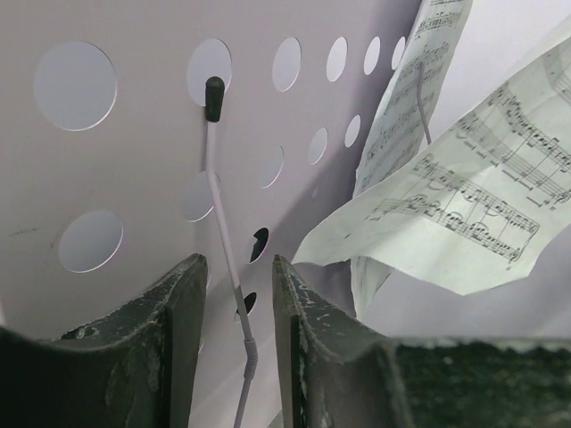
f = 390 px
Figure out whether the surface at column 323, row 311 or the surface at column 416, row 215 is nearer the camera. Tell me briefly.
the surface at column 323, row 311
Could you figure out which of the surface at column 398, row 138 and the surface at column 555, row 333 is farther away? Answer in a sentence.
That's the surface at column 555, row 333.
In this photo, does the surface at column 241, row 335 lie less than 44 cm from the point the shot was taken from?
Yes
